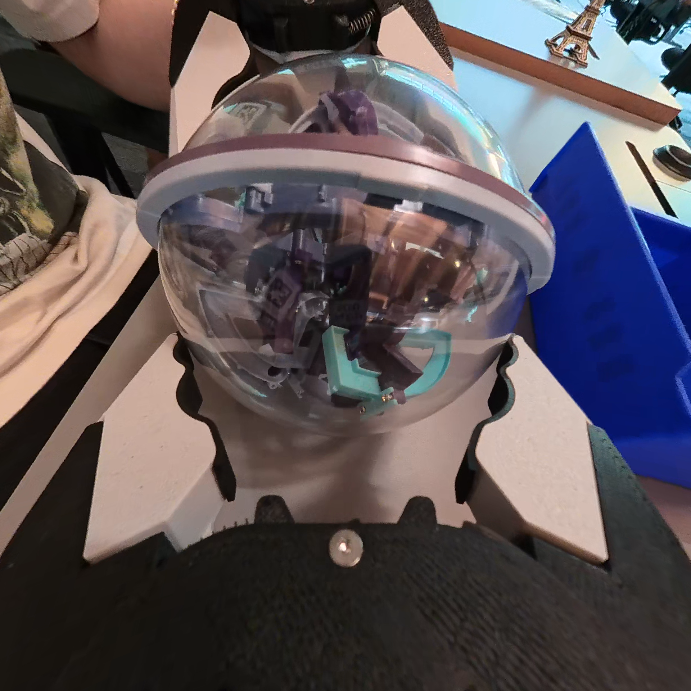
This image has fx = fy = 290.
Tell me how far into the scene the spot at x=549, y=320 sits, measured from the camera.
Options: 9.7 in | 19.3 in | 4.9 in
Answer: 9.7 in
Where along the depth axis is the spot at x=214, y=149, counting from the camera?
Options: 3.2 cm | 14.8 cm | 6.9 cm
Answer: 6.9 cm
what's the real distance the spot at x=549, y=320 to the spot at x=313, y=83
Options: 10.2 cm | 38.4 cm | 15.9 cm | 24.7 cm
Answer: 24.7 cm
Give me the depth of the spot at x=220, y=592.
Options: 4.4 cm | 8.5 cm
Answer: 4.4 cm
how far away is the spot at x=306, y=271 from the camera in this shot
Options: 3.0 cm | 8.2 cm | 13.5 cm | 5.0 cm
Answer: 8.2 cm
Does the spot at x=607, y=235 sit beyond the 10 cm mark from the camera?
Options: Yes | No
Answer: Yes
